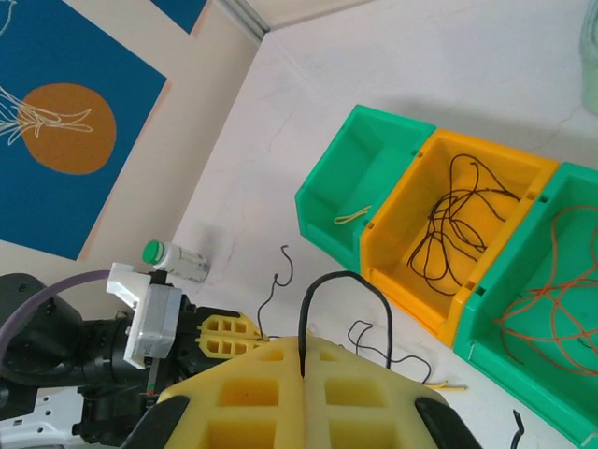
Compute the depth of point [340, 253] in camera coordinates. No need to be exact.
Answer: About 44 centimeters.
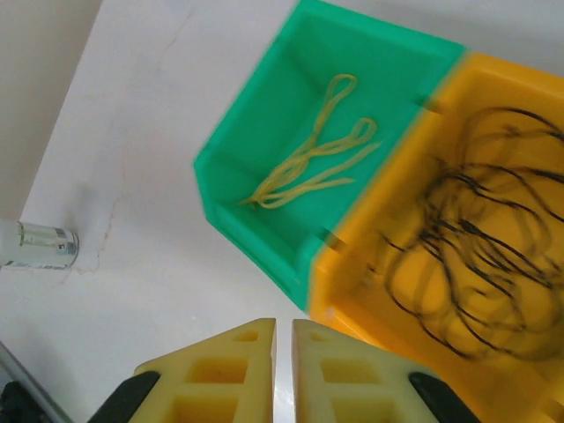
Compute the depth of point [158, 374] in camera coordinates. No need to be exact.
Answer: About 6 centimeters.
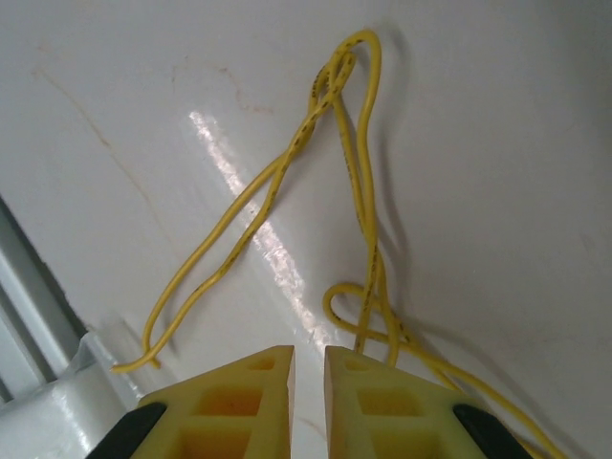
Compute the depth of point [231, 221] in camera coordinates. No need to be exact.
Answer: About 12 centimeters.
